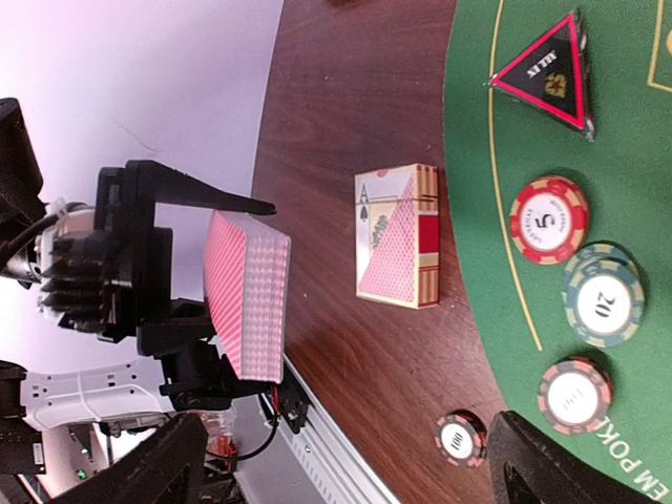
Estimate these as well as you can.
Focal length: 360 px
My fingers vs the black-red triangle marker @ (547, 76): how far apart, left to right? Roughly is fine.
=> 4 in to the right, roughly.
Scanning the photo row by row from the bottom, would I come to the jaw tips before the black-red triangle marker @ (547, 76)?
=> Yes.
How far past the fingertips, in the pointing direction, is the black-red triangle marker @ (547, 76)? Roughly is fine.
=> The black-red triangle marker @ (547, 76): 4 in.
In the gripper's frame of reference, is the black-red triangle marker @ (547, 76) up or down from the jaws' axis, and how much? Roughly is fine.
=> The gripper should go 4 in up.
